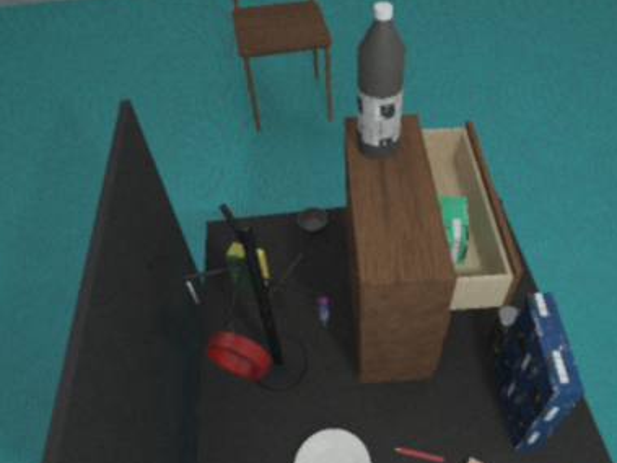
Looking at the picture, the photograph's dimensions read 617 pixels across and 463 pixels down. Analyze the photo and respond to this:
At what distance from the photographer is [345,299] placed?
4.486 ft

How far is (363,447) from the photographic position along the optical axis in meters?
1.114

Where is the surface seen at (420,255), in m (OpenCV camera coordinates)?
(0.203, 0.043, 0.939)

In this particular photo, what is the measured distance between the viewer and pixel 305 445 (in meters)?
1.129

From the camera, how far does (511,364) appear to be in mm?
1088

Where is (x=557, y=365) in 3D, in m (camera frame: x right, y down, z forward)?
(0.434, 0.234, 0.889)

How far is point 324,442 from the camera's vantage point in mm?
1136

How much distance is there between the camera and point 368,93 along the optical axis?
3.222 feet

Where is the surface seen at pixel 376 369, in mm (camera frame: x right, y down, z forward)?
(154, 303, 1167)

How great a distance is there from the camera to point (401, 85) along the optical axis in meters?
0.981

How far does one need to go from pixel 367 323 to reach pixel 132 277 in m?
0.490

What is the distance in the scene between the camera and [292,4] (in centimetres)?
271.2

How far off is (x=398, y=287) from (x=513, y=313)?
0.391 metres

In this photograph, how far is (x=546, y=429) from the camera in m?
0.998
